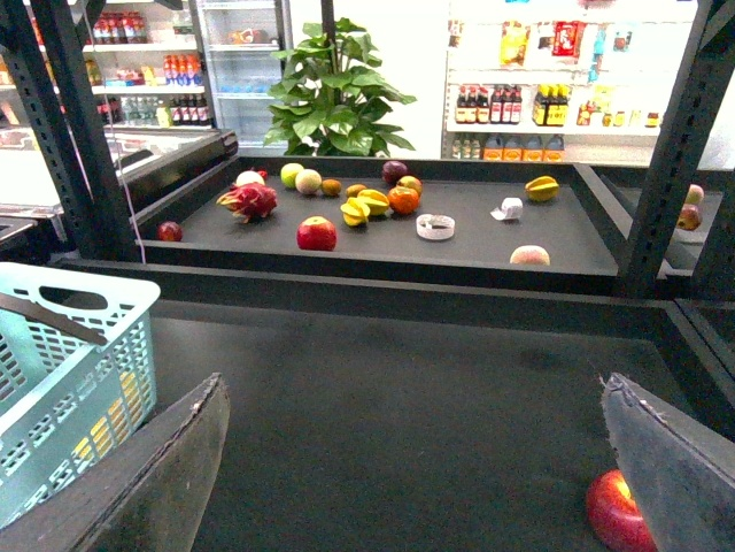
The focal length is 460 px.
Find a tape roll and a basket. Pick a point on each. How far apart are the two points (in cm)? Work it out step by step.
Tape roll: at (432, 227), depth ≈ 114.5 cm
Basket: at (75, 396), depth ≈ 45.1 cm
Gap across the image ≈ 51.7 cm
Depth gap = 114.5 - 45.1 = 69.4 cm
Total distance = √(gap across the image² + depth gap²) = √(51.7² + 69.4²) = 86.5 cm
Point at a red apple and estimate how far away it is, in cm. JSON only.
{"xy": [169, 230], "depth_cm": 106.7}
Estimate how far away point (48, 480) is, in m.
0.434
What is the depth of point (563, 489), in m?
0.541
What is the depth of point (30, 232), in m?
0.909
